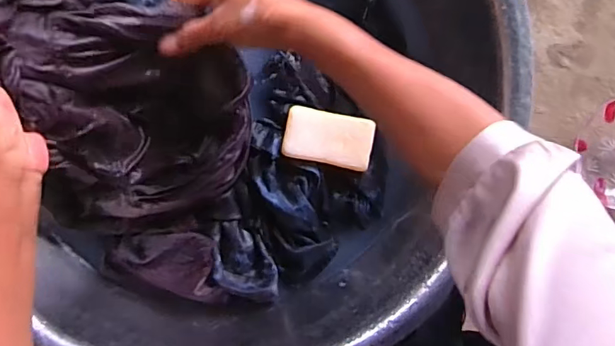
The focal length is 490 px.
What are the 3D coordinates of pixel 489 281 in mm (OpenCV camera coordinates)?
(107, 63, 289)

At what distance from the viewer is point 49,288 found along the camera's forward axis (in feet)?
1.877

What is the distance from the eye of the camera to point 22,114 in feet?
1.134

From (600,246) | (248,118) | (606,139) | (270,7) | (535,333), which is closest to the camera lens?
(535,333)

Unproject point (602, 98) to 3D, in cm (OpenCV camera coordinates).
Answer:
(42.1, -10.7, 67.6)

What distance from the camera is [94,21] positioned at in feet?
1.190

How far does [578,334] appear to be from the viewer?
23.7 centimetres

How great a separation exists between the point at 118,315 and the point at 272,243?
18.9cm

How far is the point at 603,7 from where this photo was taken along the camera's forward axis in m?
0.665

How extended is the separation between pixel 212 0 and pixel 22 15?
0.458ft

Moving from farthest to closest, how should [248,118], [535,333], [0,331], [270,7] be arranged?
[248,118], [270,7], [0,331], [535,333]

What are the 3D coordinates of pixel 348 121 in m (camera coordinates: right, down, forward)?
(0.050, -0.063, 0.586)

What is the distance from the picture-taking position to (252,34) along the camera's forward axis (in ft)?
1.311

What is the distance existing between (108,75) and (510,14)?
38.4 cm

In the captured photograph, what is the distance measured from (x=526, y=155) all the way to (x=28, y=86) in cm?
34.4

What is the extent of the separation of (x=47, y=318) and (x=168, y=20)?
349 mm

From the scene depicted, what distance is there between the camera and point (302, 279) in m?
0.603

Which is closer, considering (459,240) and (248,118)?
(459,240)

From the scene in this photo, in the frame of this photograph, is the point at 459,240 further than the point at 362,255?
No

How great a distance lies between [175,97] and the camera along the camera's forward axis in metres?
0.527

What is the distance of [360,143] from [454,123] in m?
0.249

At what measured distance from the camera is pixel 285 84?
0.608m

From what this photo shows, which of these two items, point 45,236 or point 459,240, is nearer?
point 459,240
